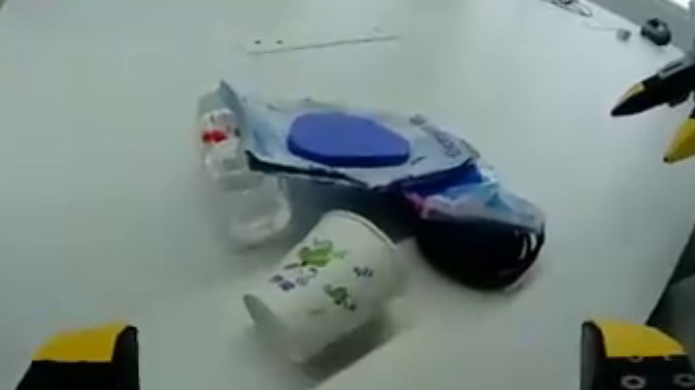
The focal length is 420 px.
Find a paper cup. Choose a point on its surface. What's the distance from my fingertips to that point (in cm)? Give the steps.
Where the fingertips would meet: pixel (351, 306), depth ≈ 12.4 cm
Paper cup: pixel (333, 284), depth ≈ 22.3 cm
Forward = object depth - fingertip depth = 22.3 - 12.4 = 9.9 cm
Right of the fingertips ≈ -1.2 cm
Down from the fingertips ≈ 2.6 cm
Distance = √(forward² + right² + down²) = √(9.9² + (-1.2)² + 2.6²) = 10.3 cm
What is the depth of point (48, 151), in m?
0.337
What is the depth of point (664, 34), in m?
1.353
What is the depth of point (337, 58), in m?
0.612
